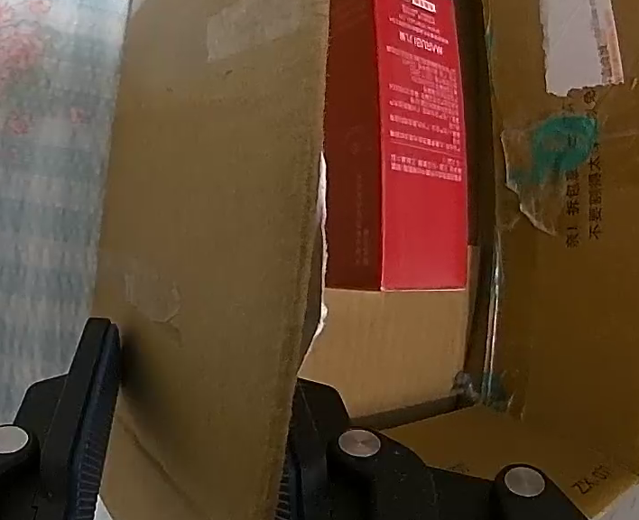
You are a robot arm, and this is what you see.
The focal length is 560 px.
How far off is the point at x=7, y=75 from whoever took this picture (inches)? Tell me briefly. Somewhere near 4.9 inches.
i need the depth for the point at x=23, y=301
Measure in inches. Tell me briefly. 5.2 inches, roughly.
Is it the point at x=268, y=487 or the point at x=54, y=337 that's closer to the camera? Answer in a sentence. The point at x=268, y=487 is in front.
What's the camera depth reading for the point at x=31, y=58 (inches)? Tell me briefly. About 5.0 inches from the camera.
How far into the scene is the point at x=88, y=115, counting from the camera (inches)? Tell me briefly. About 5.5 inches from the camera.
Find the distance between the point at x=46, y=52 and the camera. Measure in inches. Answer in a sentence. It's roughly 5.1 inches from the lens.
